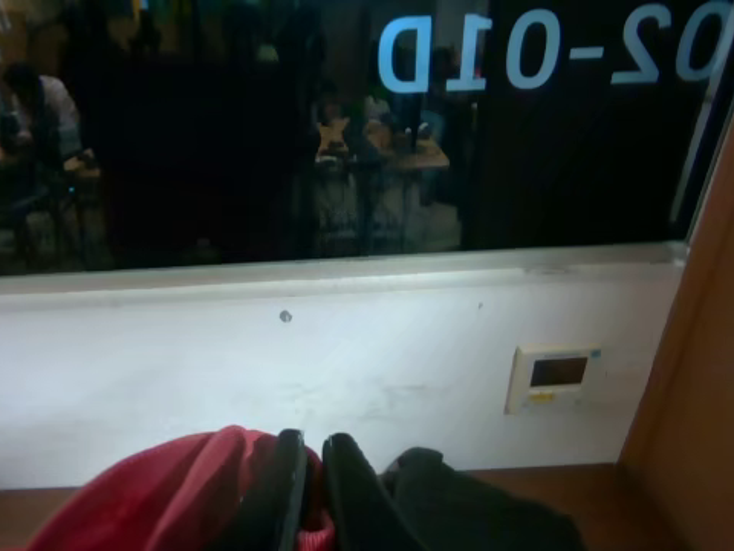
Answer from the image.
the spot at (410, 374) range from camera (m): 0.768
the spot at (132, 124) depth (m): 0.599
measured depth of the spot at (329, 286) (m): 0.682
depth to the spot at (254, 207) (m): 0.668
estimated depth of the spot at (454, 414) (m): 0.815
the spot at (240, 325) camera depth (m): 0.692
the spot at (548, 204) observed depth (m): 0.718
